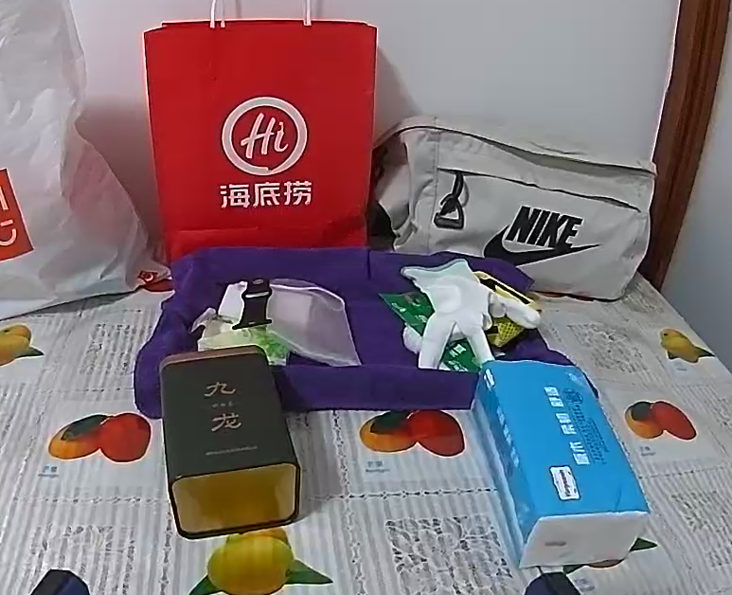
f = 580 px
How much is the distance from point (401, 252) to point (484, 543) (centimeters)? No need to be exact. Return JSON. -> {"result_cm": 39}
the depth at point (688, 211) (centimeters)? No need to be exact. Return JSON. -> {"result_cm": 82}
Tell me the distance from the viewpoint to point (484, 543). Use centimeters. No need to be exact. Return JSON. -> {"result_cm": 37}
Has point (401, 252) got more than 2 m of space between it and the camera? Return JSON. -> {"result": false}
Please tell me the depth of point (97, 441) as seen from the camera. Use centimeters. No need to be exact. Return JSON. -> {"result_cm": 40}
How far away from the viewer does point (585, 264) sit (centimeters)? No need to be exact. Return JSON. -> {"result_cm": 66}
